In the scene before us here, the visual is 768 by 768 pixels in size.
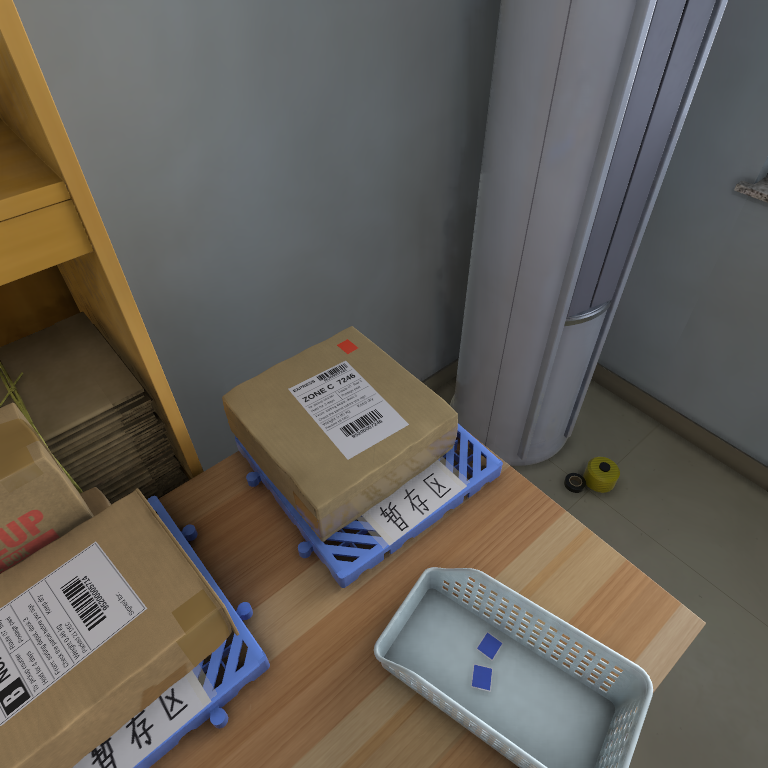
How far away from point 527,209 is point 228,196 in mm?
613

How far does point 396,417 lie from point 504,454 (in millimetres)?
1053

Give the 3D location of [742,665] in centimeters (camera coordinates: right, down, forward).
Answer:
(86.7, 68.1, 137.6)

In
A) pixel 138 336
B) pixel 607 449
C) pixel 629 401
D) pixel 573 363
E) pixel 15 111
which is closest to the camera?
pixel 15 111

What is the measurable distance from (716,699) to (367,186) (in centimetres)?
143.6

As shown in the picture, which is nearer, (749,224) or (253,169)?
(253,169)

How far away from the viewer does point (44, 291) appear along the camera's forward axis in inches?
36.58

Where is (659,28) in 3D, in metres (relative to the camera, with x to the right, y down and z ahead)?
(0.456, -0.589, 0.942)

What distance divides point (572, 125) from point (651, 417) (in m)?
1.185

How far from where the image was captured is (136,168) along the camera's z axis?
93.4cm

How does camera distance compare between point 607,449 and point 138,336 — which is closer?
point 138,336

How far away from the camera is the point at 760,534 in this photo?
5.307 feet

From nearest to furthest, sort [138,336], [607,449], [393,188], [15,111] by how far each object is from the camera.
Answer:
[15,111] → [138,336] → [393,188] → [607,449]

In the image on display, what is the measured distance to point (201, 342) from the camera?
1.222 meters

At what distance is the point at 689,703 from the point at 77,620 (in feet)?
4.494

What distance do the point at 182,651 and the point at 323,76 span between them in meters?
0.987

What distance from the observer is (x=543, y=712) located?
640 mm

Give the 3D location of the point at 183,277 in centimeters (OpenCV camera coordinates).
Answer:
(-39.0, -20.7, 110.5)

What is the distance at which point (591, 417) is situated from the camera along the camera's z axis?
1.926 m

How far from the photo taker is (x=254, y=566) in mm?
766

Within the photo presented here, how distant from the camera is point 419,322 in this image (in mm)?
1735

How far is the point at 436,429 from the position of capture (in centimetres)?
79.3

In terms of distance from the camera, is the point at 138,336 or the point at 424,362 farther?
the point at 424,362
